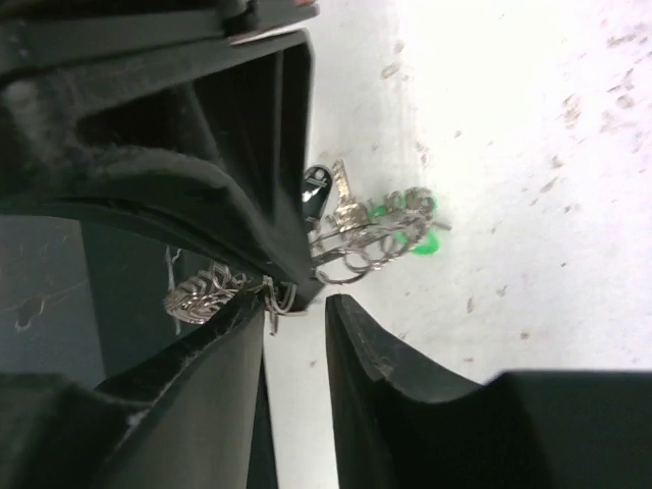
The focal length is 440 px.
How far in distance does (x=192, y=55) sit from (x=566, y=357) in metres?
0.34

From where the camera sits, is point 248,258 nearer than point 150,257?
Yes

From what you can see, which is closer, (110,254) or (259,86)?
(259,86)

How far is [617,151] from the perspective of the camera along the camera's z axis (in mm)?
301

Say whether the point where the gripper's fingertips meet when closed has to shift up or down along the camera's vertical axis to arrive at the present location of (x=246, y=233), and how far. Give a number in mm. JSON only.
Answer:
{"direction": "up", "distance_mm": 21}

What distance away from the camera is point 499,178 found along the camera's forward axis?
0.31m

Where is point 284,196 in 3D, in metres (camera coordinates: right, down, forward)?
(-0.013, -0.015, 0.139)

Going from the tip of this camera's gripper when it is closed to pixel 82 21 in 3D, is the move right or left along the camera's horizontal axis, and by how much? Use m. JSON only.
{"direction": "left", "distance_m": 0.017}

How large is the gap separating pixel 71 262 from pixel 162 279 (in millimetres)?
78

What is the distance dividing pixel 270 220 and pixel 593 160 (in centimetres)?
26.8

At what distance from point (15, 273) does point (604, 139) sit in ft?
1.49

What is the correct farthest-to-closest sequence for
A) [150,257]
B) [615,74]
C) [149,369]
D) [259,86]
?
[150,257], [615,74], [259,86], [149,369]

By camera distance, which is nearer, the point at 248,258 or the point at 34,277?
the point at 248,258

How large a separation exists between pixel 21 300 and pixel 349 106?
1.018ft

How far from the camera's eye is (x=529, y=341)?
1.075ft

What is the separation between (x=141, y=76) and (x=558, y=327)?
1.106 feet

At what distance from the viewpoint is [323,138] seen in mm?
314

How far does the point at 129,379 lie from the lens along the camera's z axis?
72mm

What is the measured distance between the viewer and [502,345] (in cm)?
33.0

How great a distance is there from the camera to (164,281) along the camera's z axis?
34.1cm

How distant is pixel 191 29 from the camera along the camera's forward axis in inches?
2.76

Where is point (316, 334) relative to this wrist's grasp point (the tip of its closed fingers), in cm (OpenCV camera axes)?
(0.4, 5.1, 19.0)

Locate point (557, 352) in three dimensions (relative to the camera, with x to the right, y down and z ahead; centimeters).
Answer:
(16.7, 7.8, 32.7)

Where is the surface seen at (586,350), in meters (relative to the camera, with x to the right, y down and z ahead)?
(0.186, 0.076, 0.326)

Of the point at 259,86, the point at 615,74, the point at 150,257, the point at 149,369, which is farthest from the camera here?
the point at 150,257

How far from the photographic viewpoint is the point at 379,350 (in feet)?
0.30

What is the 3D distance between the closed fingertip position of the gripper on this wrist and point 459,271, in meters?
0.20
